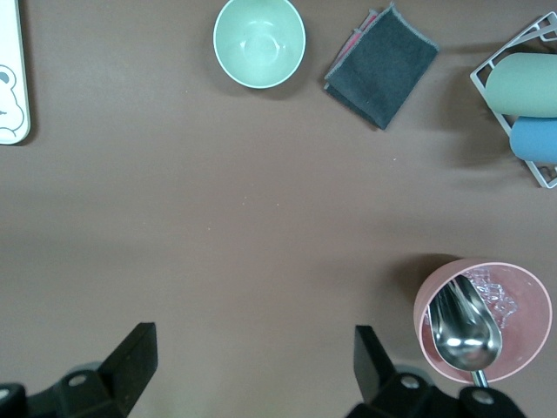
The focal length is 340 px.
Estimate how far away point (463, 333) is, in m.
0.513
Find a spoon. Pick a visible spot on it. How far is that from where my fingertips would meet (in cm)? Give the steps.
Where the fingertips would meet: pixel (258, 333), depth: about 16.4 cm
Spoon: pixel (483, 318), depth: about 50.5 cm
Forward = object depth - fingertip depth = 50.5 - 16.4 = 34.1 cm
Right of the fingertips: about 31.7 cm
Down from the fingertips: about 10.3 cm
Distance = sqrt(forward^2 + right^2 + down^2) = sqrt(34.1^2 + 31.7^2 + 10.3^2) = 47.7 cm
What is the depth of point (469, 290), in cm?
51.2
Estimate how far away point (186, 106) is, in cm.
50.4
